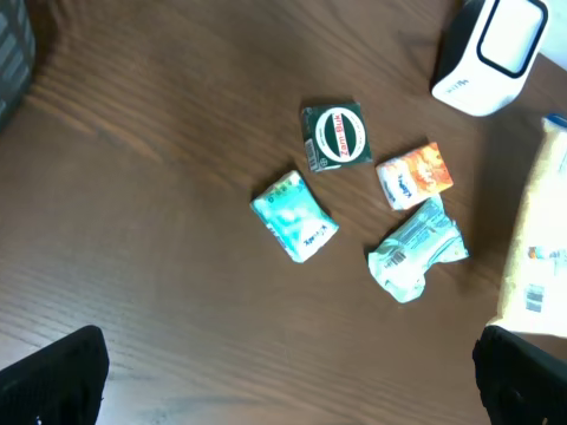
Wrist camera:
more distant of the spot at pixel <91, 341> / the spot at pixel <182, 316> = the spot at pixel <182, 316>
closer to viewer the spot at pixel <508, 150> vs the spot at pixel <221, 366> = the spot at pixel <221, 366>
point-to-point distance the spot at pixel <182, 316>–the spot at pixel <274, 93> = 23.7 centimeters
